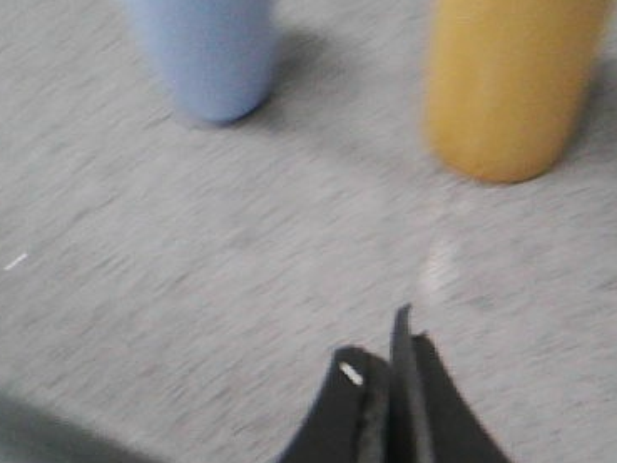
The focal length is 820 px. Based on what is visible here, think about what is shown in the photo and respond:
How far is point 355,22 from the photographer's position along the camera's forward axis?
486mm

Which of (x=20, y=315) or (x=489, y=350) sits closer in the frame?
(x=489, y=350)

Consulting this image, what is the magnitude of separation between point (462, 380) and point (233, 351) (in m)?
0.100

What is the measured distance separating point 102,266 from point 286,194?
93 millimetres

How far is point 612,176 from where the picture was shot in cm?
40.7

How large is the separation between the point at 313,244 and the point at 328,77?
11.4cm

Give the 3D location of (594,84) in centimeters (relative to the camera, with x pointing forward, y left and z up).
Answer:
(44.5, -15.9, 8.2)

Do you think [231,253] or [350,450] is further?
[231,253]

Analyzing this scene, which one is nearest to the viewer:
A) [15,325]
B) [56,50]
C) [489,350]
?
[489,350]

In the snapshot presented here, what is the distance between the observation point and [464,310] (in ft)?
1.212

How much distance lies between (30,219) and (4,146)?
5.5 centimetres

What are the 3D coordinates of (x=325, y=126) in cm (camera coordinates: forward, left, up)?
(43.8, -0.9, 5.6)

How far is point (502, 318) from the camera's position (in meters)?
0.366

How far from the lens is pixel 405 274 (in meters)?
0.382

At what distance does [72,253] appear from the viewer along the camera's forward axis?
402 mm

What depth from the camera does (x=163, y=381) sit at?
0.361m

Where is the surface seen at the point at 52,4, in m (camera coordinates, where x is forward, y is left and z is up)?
(0.511, 0.156, 0.139)

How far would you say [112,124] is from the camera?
0.449 m

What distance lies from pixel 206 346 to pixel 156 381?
0.025 meters

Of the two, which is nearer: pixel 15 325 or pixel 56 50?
pixel 15 325

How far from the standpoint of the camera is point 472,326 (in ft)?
1.195

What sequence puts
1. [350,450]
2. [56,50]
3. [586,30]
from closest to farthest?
[350,450], [586,30], [56,50]

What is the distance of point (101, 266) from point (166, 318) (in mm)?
44
